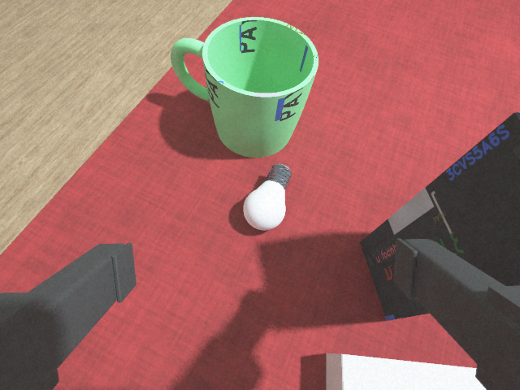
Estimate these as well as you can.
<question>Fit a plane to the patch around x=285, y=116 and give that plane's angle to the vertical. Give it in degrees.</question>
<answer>3°</answer>
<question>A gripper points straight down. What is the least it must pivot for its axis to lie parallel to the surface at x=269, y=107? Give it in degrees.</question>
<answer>1°</answer>
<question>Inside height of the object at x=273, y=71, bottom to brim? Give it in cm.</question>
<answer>7.1 centimetres</answer>
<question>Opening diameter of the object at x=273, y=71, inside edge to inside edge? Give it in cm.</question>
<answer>7.1 centimetres</answer>
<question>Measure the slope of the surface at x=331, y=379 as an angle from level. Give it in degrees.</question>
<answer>90°</answer>
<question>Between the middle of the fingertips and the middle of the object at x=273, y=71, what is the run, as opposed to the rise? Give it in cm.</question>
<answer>14.3 centimetres</answer>
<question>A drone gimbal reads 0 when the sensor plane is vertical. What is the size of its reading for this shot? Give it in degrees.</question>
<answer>63°</answer>
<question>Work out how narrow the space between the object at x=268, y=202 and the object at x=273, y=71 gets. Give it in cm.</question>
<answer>1.7 centimetres</answer>
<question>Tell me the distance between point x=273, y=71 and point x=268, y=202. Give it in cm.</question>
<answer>12.0 centimetres</answer>
